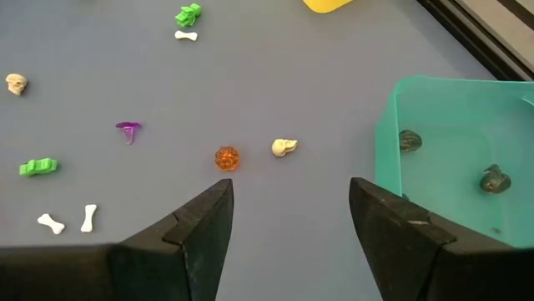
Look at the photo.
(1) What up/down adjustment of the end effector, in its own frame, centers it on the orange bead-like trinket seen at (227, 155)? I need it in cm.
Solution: Move 4.0 cm down.
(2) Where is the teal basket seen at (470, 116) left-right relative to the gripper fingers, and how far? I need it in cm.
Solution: It comes to 17.9 cm to the right.
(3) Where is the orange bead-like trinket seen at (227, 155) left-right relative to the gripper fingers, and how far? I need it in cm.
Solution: It comes to 4.7 cm to the left.
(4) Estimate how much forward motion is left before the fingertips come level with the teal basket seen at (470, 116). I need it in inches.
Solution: Around 5.9 in to go.
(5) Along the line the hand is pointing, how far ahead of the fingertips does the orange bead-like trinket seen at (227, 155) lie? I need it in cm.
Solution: Around 14.4 cm to go.
